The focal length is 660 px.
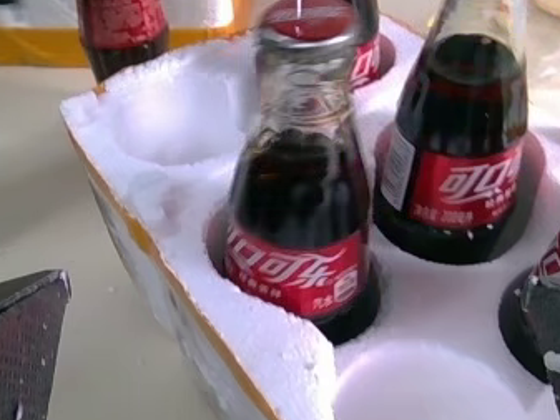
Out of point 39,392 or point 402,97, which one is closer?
point 39,392

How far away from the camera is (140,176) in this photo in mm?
266

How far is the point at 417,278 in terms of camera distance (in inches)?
10.07

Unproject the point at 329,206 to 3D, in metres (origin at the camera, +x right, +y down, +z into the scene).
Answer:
(0.016, -0.001, 0.214)

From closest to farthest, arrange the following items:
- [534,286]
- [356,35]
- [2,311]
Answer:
[2,311] < [534,286] < [356,35]

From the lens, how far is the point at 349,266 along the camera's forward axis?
231 mm

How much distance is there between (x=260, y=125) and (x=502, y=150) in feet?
0.307

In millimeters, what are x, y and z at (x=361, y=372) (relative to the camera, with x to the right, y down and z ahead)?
(28, 57, 230)

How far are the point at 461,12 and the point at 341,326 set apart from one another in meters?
0.113

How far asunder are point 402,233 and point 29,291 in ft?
0.668

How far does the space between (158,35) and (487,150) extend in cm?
24.0

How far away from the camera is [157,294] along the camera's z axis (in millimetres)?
281

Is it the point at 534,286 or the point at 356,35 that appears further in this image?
the point at 356,35

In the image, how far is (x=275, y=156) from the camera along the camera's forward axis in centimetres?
20.7

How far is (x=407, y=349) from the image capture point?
0.761 ft

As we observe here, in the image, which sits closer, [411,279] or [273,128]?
[273,128]

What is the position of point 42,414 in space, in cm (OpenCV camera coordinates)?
(-3.1, 2.7, 8.1)

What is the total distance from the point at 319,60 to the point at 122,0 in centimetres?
23.3

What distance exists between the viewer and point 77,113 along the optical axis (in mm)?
300

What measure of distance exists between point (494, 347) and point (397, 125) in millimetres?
88

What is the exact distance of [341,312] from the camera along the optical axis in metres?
0.237

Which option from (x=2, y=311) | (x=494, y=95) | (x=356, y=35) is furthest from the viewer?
(x=494, y=95)

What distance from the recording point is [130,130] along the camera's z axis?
308 millimetres
